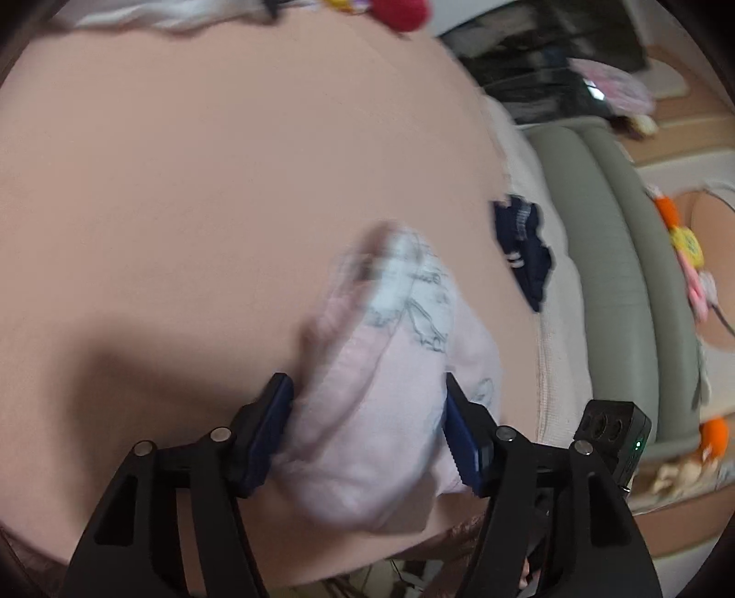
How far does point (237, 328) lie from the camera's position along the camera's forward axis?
10.1cm

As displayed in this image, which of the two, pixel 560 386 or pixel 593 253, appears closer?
pixel 560 386

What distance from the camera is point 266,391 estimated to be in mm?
93

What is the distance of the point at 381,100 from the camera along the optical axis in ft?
0.73

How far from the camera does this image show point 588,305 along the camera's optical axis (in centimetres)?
70.5

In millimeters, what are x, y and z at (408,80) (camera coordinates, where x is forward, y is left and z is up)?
(294, -65, 308)

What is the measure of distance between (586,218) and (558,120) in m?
0.63

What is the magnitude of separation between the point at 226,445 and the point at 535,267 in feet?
1.65

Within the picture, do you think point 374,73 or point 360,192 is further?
point 374,73

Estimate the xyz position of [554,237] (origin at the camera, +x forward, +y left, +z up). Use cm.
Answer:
(66.2, -55.8, 19.6)

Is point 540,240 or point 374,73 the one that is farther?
point 540,240

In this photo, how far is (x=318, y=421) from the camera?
92 millimetres

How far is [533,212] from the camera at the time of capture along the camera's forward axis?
15.92 inches

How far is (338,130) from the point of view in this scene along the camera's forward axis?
16.6 centimetres

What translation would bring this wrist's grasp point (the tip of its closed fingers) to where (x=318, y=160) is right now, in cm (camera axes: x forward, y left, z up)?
(1.7, 2.5, 11.9)

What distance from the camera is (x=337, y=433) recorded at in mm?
88

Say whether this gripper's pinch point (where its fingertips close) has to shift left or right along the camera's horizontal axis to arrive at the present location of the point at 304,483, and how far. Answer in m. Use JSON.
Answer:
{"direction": "left", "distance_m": 0.020}

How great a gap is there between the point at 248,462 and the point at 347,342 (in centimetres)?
5.3

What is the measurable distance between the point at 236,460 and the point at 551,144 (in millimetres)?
1485

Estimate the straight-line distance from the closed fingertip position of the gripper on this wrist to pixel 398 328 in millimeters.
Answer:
40

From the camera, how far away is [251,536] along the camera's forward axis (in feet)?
0.27

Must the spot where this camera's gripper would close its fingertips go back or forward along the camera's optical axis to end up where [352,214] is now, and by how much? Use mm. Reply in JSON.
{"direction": "forward", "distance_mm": 29}

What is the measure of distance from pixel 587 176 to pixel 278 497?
134.1 centimetres

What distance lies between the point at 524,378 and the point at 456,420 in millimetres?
362

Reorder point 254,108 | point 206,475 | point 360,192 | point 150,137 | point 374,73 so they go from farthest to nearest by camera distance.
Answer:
1. point 374,73
2. point 360,192
3. point 254,108
4. point 150,137
5. point 206,475

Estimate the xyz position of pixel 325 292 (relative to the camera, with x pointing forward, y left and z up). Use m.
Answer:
(0.135, 0.017, 0.006)

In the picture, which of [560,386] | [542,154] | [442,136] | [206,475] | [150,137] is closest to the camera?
[206,475]
